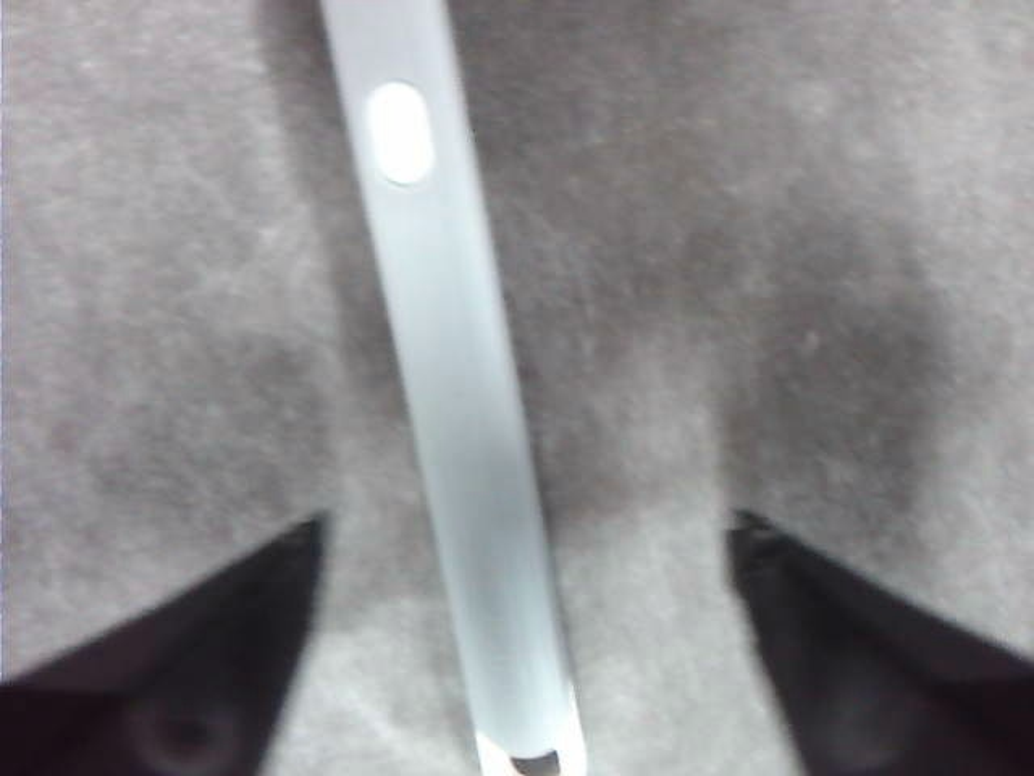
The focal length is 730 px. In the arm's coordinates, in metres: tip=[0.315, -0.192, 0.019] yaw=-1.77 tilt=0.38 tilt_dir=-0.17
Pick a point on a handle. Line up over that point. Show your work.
Handle: at (461, 422)
Going straight down, the gripper lands at: (528, 537)
Error right in the image ≈ -0.011 m
Error up in the image ≈ 0.020 m
Image right, in the arm's axes = (cos(yaw), sin(yaw)) = (cos(-1.77), sin(-1.77)) = (-0.198, -0.980)
Image up, in the arm's axes = (-sin(yaw), cos(yaw)) = (0.980, -0.198)
Move = error right × image right + error up × image up = -0.011 × (-0.198, -0.980) + 0.020 × (0.980, -0.198) = (0.022, 0.007) m
New position = tip + move = (0.315, -0.192) + (0.022, 0.007) = (0.337, -0.185) m
Length of the move = √(0.022² + 0.007²) = 0.023 m
Already lined up (within 0.02 m)? 0.023 ≥ 0.02, so no
